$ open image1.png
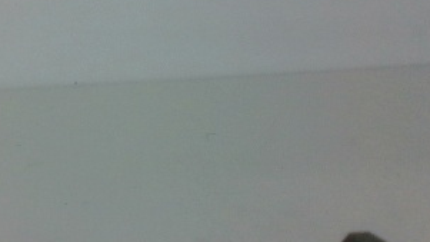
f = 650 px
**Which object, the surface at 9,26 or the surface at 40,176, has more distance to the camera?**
the surface at 9,26

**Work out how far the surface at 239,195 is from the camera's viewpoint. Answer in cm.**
46.7cm

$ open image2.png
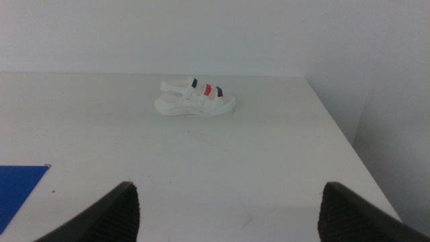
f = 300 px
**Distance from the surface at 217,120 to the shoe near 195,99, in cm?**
5.1cm

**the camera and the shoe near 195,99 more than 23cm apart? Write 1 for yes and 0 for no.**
1

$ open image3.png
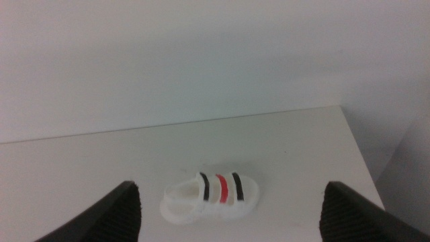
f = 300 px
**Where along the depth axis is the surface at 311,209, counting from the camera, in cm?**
41.0cm

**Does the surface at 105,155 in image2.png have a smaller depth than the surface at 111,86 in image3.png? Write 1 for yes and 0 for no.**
1

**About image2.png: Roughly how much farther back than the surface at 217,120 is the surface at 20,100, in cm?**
7.4cm

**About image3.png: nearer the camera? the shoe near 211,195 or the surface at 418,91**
the shoe near 211,195

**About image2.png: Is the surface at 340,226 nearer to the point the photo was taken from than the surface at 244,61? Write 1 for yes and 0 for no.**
1

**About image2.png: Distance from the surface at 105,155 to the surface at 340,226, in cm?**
35.3cm

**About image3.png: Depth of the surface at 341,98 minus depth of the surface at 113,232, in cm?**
43.0cm

